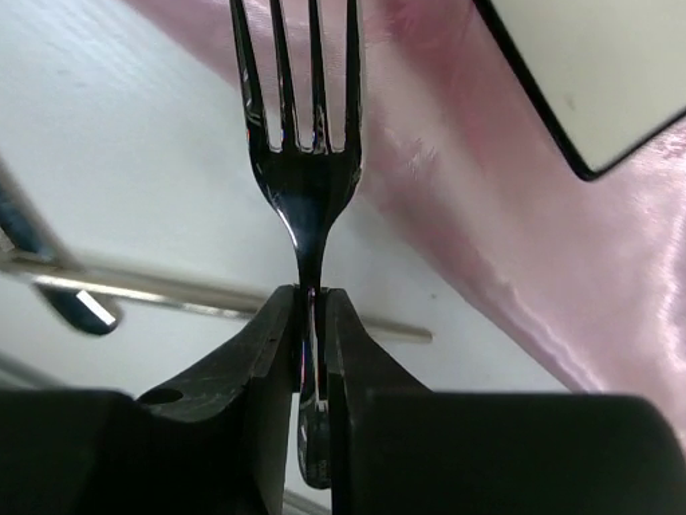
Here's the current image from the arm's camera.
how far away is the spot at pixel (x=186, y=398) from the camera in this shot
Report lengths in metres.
roughly 0.073m
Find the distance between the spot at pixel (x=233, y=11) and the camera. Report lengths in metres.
roughly 0.110m
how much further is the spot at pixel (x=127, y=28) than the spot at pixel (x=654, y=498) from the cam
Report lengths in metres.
roughly 0.104m
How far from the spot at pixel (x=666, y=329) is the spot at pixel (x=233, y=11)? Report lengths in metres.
roughly 0.191m
